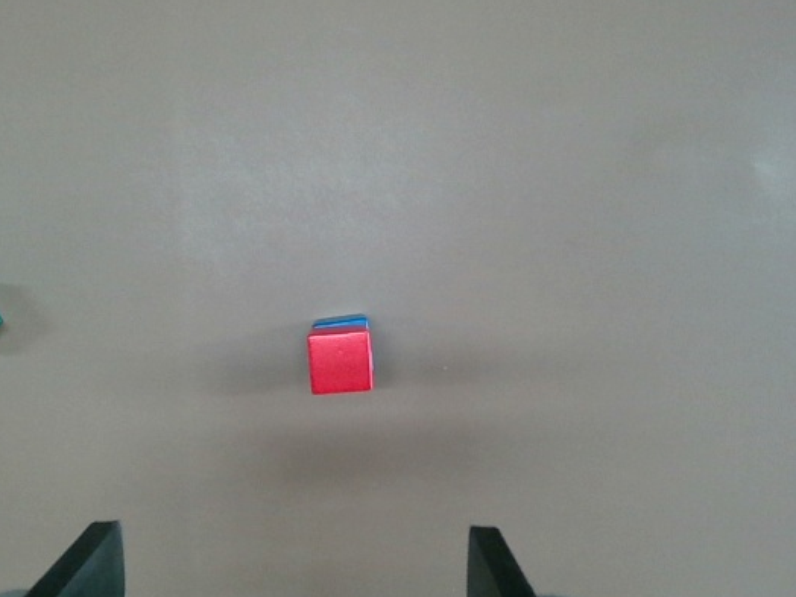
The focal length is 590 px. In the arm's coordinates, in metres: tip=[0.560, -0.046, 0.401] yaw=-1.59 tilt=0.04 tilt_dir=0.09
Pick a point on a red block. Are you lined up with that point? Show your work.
Red block: at (339, 360)
Spot straight below the gripper: (324, 369)
Gap right in the image ≈ 0.012 m
Gap up in the image ≈ 0.007 m
Image right, in the arm's axes = (cos(yaw), sin(yaw)) = (cos(-1.59), sin(-1.59)) = (-0.019, -1.000)
Image up, in the arm's axes = (-sin(yaw), cos(yaw)) = (1.000, -0.019)
Move = gap right * image right + gap up * image up = 0.012 * (-0.019, -1.000) + 0.007 * (1.000, -0.019) = (0.007, -0.012) m
Target = tip + move = (0.560, -0.046) + (0.007, -0.012) = (0.567, -0.058) m
Distance to move = sqrt(0.007^2 + (-0.012)^2) = 0.014 m
Lined up (within 0.02 m)? 0.014 < 0.02, so yes
